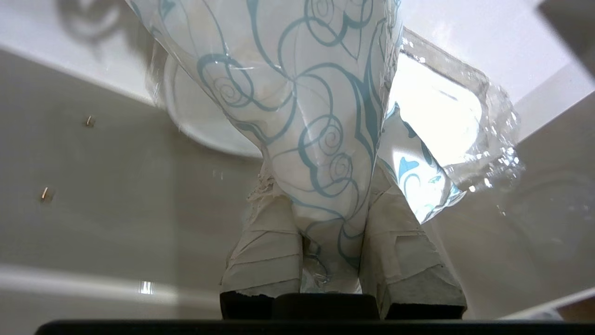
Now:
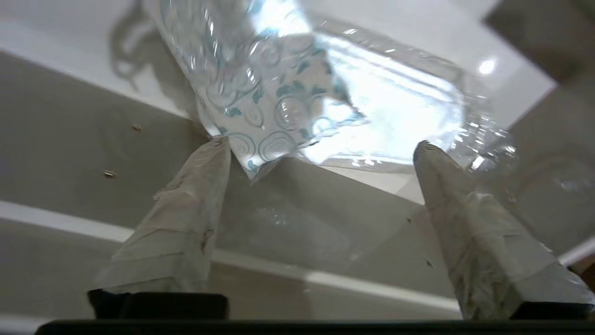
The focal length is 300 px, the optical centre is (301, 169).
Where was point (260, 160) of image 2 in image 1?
moved
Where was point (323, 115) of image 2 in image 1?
moved
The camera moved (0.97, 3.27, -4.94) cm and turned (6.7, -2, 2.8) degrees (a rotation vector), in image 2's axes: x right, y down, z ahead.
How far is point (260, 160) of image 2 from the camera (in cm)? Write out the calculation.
Same point in image 1: it moved, so can't triangulate
Depth by eye: about 23.3 cm
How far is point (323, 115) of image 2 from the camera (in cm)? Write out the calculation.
Same point in image 1: it moved, so can't triangulate
Depth by eye: about 21.9 cm
